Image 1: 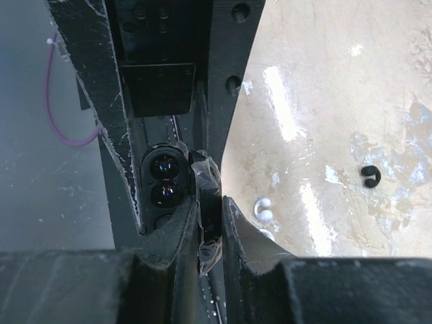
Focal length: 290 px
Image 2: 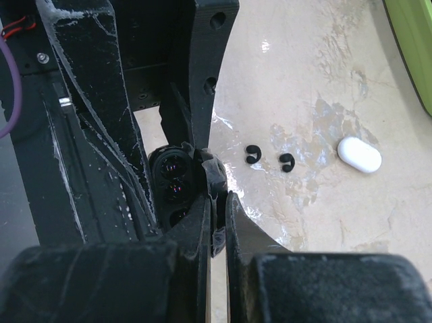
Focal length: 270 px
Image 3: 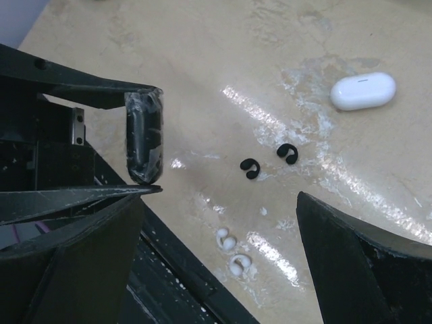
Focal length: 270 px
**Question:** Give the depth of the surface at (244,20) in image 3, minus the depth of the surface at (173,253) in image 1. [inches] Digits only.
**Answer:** 11.9

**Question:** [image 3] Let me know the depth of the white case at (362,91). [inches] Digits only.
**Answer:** 11.5

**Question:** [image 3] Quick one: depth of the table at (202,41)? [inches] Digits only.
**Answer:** 15.5

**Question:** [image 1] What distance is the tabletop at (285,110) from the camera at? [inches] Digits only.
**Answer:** 15.1

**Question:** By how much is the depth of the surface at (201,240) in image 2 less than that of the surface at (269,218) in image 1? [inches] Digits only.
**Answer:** 10.8

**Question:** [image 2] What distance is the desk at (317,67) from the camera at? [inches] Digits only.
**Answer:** 15.8

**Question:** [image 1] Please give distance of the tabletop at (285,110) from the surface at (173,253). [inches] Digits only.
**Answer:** 13.4

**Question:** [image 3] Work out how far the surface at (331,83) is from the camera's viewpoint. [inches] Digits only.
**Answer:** 12.9

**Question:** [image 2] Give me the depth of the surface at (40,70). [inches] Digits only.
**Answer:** 13.1

